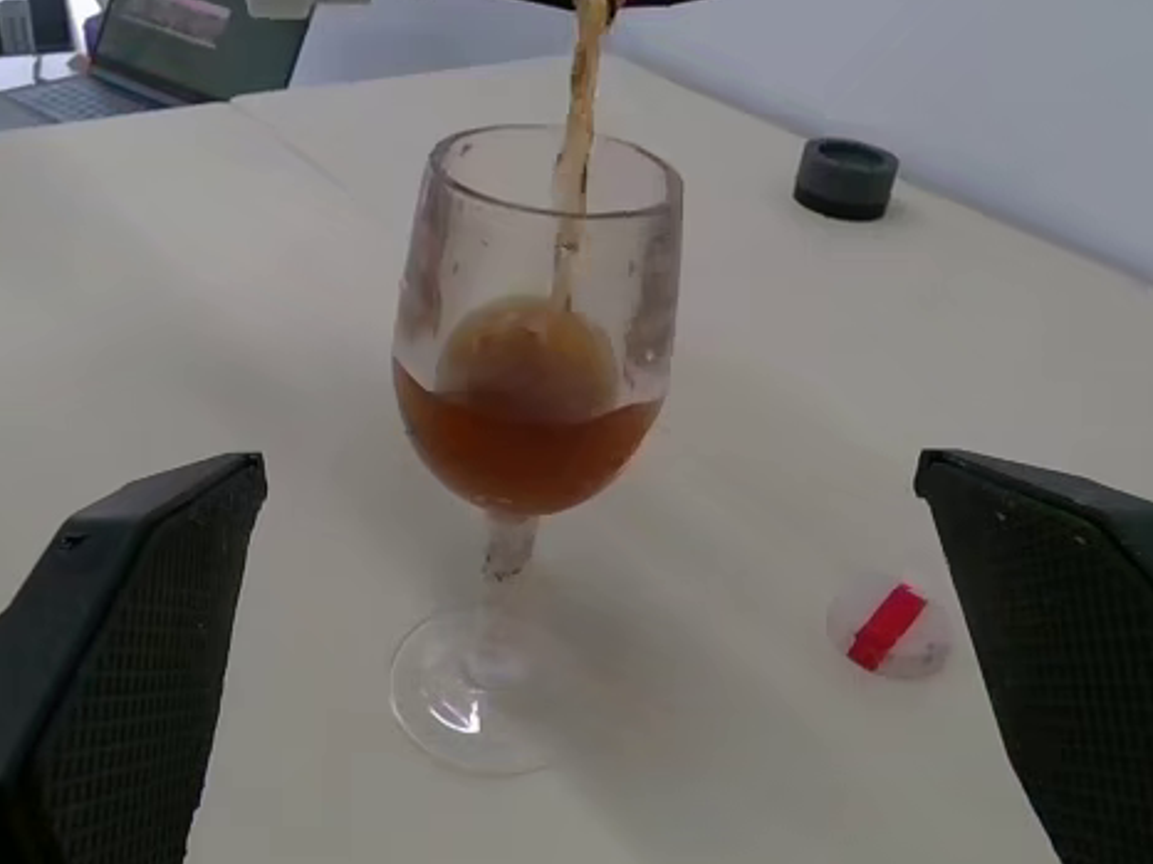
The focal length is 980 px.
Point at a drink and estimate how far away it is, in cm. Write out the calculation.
Position in the image: (525, 434)
Opposite edges: (429, 465), (615, 356)
Size in the image = √((615 - 429)² + (465 - 356)²) = 216 px
Actual size ≈ 5.5 cm
Distance = focal length · actual size / size in the image = 980 · 5.5 / 216 = 25.0 cm
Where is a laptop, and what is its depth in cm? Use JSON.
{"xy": [179, 43], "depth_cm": 114.6}
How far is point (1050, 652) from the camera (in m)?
0.08
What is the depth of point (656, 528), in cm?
36.7
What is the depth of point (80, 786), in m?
0.06
